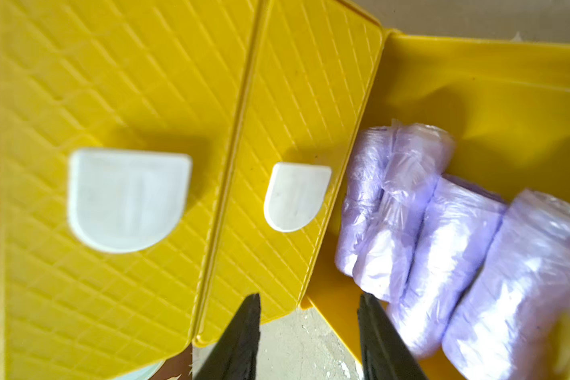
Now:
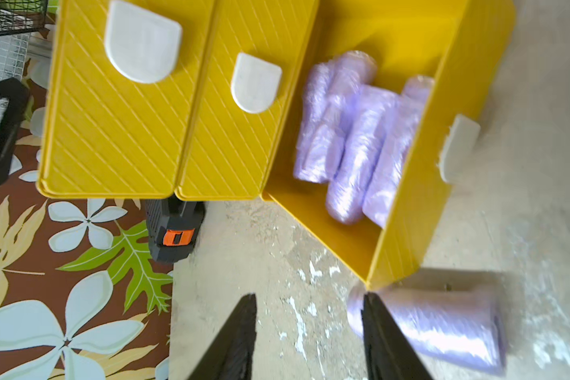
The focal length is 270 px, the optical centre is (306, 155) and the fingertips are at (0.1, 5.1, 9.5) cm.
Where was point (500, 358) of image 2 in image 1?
out of view
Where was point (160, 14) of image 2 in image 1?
[156, 150]
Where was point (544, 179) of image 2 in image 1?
out of view
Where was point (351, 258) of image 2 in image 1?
out of view
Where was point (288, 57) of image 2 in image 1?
[338, 144]
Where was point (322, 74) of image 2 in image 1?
[374, 144]
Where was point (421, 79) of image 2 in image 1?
[552, 201]
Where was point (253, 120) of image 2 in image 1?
[293, 234]
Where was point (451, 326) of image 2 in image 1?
out of view
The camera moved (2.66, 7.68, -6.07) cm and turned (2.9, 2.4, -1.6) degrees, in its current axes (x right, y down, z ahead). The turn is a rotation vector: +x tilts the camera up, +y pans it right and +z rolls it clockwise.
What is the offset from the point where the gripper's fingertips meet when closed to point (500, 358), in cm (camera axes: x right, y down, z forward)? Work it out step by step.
Match in image 1: out of view, so can't triangulate
Depth ≈ 14.7 cm
Right of the camera ≈ 10.6 cm
Down from the camera ≈ 10.4 cm
Offset = (right, down, depth) - fingertips = (10.6, 10.4, 14.7) - (0.1, 5.1, 9.5) = (10.5, 5.3, 5.2) cm
Would closing now pinch that exact spot? no
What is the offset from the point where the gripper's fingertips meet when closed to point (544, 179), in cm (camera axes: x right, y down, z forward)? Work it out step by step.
Match in image 1: out of view, so can't triangulate
Depth ≈ 15.9 cm
Right of the camera = (x - centre x) × depth / focal length = (544 - 306) × 15.9 / 270 = 14.0 cm
Down from the camera = (y - centre y) × depth / focal length = (179 - 155) × 15.9 / 270 = 1.4 cm
Offset = (right, down, depth) - fingertips = (14.0, 1.4, 15.9) - (0.1, 5.1, 9.5) = (13.9, -3.7, 6.4) cm
Would closing now pinch that exact spot? no
